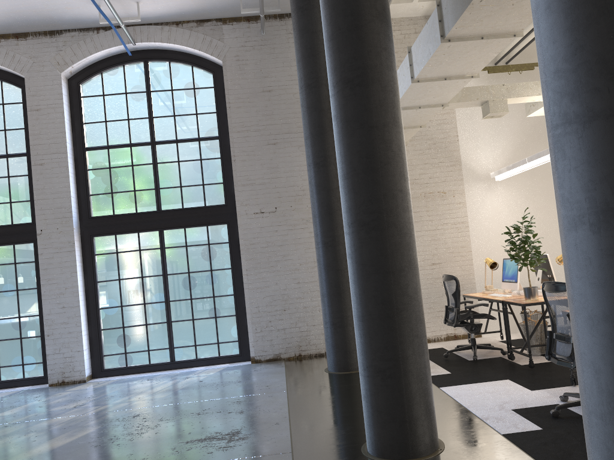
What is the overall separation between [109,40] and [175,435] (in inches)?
246

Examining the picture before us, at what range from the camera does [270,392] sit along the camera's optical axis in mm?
6144

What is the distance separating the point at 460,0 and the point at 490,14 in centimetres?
23

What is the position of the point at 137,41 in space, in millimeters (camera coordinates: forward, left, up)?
(8281, 2638, 3074)

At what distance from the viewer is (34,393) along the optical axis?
7537 millimetres

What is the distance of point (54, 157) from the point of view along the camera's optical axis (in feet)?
26.6

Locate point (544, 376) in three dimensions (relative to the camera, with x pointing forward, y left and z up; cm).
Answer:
(557, -249, -145)

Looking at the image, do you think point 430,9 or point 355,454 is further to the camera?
point 430,9

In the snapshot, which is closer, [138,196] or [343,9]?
[343,9]

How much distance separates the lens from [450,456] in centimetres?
368

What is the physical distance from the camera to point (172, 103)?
8.57 m

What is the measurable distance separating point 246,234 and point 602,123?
7.49m

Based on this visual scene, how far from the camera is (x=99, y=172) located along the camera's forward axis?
27.8 feet

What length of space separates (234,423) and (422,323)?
2228 mm

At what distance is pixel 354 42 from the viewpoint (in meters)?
3.85

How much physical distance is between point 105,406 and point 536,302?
510 centimetres

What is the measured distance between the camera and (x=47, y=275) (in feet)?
26.3

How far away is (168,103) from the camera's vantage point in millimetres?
8581

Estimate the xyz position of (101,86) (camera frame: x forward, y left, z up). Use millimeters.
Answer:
(8535, 3297, 2437)

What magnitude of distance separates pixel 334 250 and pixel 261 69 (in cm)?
339

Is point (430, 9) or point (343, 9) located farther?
point (430, 9)
